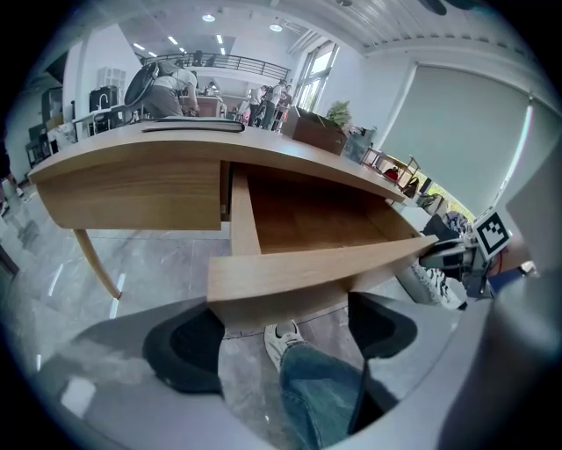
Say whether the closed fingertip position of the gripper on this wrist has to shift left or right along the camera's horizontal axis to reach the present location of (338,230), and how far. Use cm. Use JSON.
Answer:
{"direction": "right", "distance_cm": 9.3}

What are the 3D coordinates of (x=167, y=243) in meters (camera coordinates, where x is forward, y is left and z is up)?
(0.442, 0.486, -0.066)

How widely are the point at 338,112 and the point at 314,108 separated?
419.0 cm

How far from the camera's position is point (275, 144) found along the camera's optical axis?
147 millimetres

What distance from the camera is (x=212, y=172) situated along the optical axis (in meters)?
0.13

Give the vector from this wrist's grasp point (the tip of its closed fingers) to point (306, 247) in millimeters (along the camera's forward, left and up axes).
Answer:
(77, -24, 25)

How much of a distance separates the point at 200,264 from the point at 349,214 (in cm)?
51.6

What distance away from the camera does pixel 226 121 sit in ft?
0.49

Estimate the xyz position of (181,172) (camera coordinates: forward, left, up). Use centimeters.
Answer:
(11.8, 11.4, 6.1)

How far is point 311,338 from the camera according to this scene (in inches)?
13.91

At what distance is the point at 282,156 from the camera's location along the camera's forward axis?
0.372 feet

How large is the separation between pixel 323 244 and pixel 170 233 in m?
0.63

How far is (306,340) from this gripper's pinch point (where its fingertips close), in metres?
0.40

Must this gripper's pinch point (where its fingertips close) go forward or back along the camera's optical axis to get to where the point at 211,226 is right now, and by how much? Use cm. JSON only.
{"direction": "forward", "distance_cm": 7.2}

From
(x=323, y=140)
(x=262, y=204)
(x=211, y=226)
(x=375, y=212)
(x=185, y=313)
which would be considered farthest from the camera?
(x=323, y=140)

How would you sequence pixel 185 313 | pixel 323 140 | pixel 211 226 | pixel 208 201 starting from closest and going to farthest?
pixel 185 313
pixel 208 201
pixel 211 226
pixel 323 140

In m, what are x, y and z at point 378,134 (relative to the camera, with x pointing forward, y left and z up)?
(1.475, -1.406, 1.390)

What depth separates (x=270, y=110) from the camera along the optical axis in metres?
2.69

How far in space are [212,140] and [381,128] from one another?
2431 mm

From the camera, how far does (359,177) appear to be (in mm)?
155

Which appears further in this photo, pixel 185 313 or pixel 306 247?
pixel 306 247

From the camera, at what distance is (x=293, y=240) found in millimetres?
188

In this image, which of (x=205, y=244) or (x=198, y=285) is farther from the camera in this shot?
(x=205, y=244)

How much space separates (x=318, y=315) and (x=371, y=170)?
188.7 centimetres

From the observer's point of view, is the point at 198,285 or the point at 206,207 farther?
the point at 198,285

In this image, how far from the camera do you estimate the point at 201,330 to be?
0.07 m

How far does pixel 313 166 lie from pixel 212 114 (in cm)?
232.4
